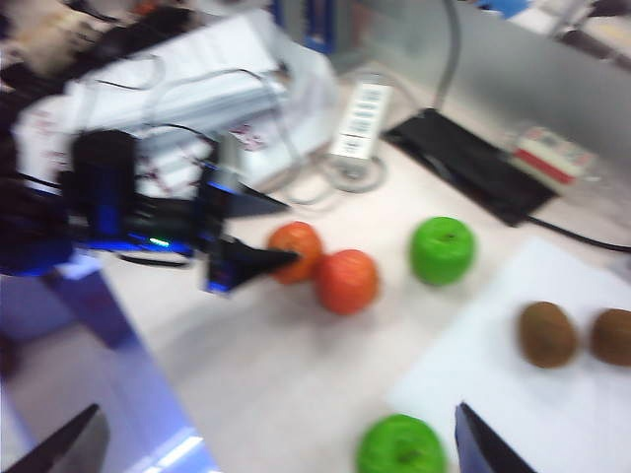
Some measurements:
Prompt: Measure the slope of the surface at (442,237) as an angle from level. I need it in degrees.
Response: ~6°

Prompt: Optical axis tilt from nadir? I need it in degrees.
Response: ~38°

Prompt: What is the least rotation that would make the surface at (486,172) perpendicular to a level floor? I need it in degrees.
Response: ~89°

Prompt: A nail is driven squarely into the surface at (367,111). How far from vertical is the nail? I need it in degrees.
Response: ~3°

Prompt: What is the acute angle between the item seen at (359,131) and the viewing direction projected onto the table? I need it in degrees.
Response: ~20°

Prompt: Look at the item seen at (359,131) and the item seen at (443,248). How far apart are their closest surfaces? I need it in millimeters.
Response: ~152 millimetres

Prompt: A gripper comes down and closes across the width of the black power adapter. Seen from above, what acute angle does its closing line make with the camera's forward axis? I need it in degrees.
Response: ~53°

